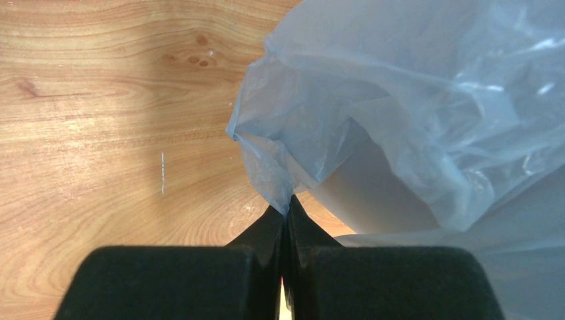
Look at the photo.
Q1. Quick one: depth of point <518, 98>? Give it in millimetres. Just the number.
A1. 184

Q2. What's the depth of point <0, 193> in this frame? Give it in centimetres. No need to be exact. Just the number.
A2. 13

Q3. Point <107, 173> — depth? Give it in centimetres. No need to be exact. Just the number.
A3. 14

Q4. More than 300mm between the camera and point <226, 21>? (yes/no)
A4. no

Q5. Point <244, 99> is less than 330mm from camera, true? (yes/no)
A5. yes

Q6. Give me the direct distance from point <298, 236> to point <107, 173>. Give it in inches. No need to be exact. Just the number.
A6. 4

